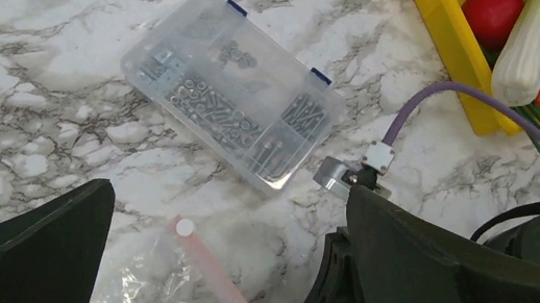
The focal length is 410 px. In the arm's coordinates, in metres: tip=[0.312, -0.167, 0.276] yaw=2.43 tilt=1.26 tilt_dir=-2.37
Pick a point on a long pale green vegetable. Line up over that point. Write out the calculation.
Long pale green vegetable: at (524, 55)
Where the gripper would land: (168, 262)
Gap right in the picture: about 0.342 m
Gap up in the picture: about 0.201 m
Picture right, in the arm's axes = (cos(yaw), sin(yaw)) = (cos(2.43), sin(2.43)) = (-0.757, 0.653)
Picture up, in the arm's axes = (-sin(yaw), cos(yaw)) = (-0.653, -0.757)
Move = gap right * picture right + gap up * picture up = 0.342 * (-0.757, 0.653) + 0.201 * (-0.653, -0.757) = (-0.390, 0.071) m
Target = tip + move = (0.312, -0.167) + (-0.390, 0.071) = (-0.078, -0.096) m
Length of the move = sqrt((-0.390)^2 + 0.071^2) = 0.396 m
Lined up before moving (within 0.02 m)? 0.396 >= 0.02, so no
